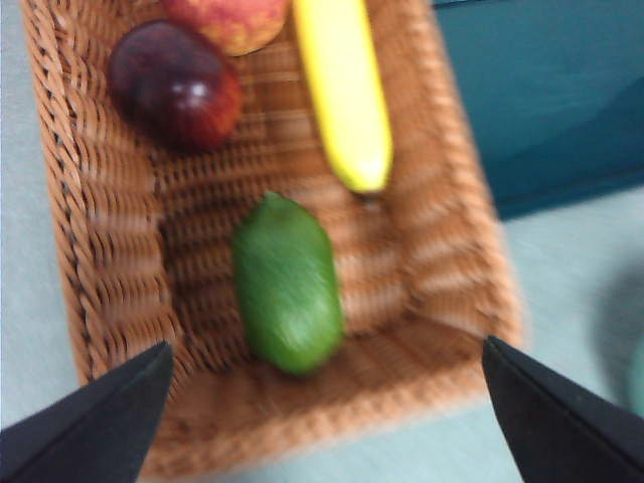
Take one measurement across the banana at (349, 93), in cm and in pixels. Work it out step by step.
Actual size ≈ 4.2 cm
Opposite edges: (312, 101), (383, 86)
Size in the image = √((383 − 312)² + (101 − 86)²) = 73 px
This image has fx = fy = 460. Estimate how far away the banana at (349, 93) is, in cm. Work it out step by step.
Depth = focal length × actual size ÷ size in the image = 460 × 4.2 ÷ 73 = 26.5 cm
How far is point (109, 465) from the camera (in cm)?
9.4
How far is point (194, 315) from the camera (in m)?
0.248
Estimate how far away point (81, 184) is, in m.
0.202
